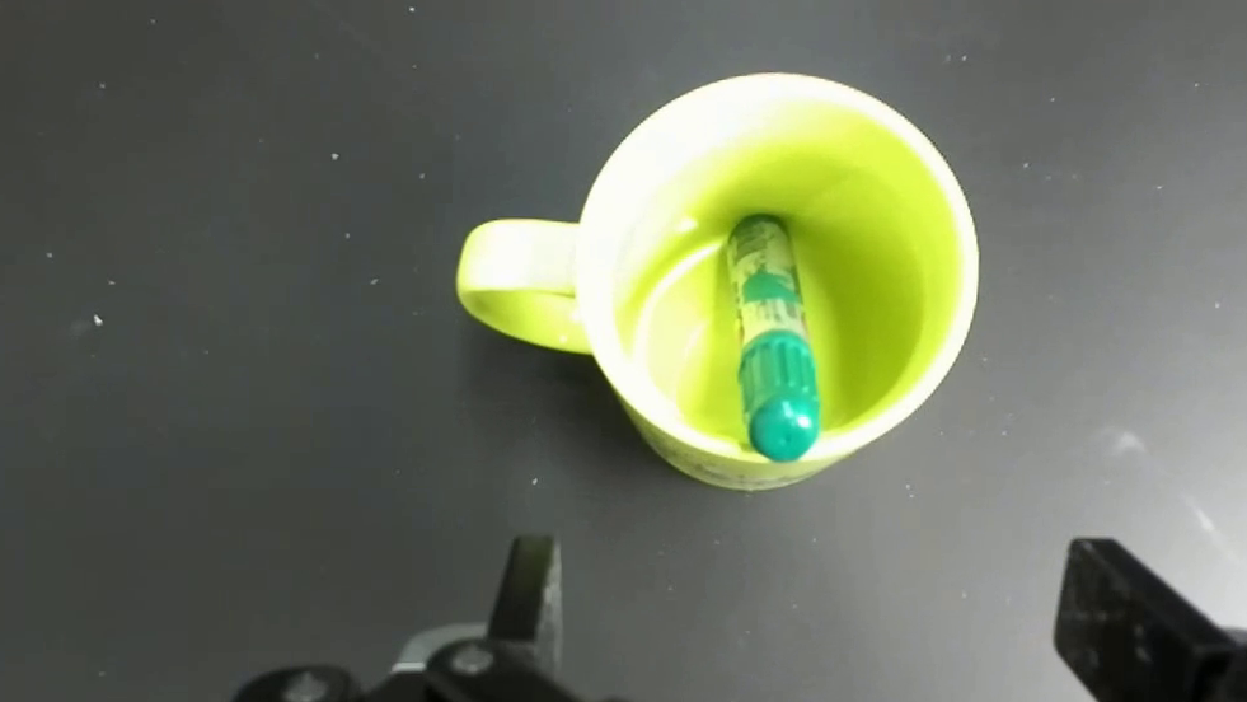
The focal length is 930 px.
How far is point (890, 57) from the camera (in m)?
0.302
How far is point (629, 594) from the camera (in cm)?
29.3
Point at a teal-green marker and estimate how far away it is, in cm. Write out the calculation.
Position in the image: (773, 318)
Edges: (741, 342), (808, 333)
Span in the image = sqrt((808 - 741)**2 + (342 - 333)**2) = 68 px
Actual span ~ 1.5 cm
Depth = focal length * actual span / span in the image = 930 * 1.5 / 68 = 20.5 cm
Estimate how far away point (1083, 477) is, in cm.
28.6
